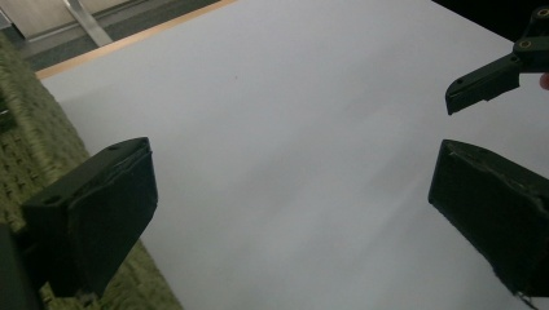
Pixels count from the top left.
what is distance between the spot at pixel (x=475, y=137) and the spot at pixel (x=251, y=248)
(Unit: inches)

Looks like 10.4 in.

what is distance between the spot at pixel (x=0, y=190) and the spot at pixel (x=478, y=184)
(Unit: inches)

Looks like 12.7 in.

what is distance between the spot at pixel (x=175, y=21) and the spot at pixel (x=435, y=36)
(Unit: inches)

Looks like 14.6 in.

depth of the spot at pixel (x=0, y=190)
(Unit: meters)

The depth is 0.232 m.

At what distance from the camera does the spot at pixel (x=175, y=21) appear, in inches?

Roughly 15.8 in.

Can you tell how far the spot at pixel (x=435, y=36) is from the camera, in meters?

Depth: 0.395 m.

